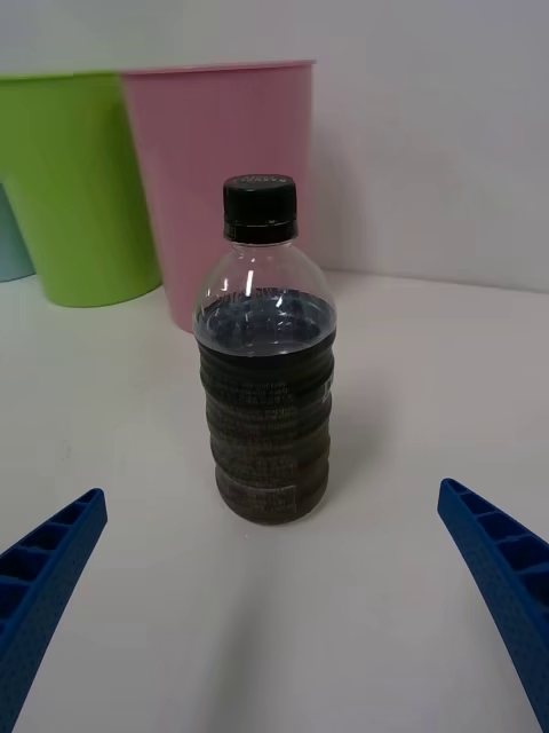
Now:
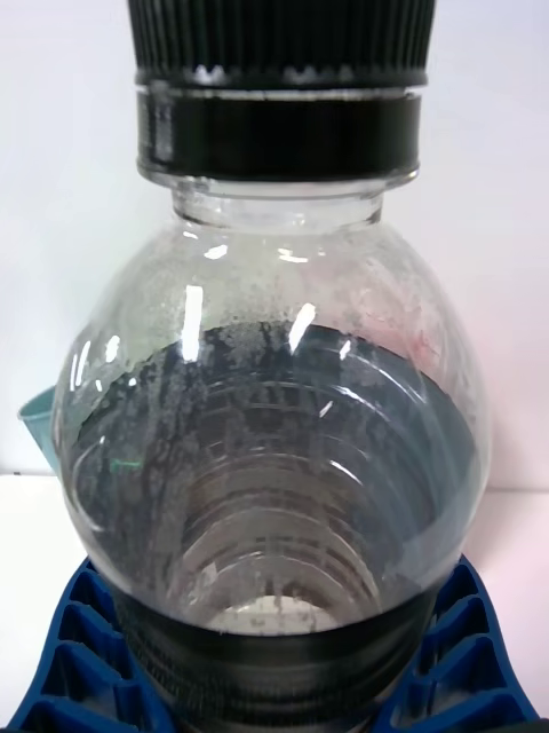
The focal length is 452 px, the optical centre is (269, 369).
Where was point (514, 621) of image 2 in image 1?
hidden
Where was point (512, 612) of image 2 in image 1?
hidden
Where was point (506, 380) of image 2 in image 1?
[375, 149]
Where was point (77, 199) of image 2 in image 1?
out of view
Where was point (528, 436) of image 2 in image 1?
[382, 211]
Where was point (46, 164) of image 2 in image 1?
out of view
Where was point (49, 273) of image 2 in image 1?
out of view
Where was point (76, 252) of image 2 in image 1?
out of view
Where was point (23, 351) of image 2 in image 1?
out of view
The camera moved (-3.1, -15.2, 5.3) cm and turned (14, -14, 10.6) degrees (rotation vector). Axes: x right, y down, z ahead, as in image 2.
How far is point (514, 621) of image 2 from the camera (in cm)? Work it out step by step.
In image 1: hidden, so can't triangulate
Depth ≈ 35.2 cm
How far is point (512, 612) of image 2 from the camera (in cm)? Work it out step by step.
In image 1: hidden, so can't triangulate
Depth ≈ 35.9 cm
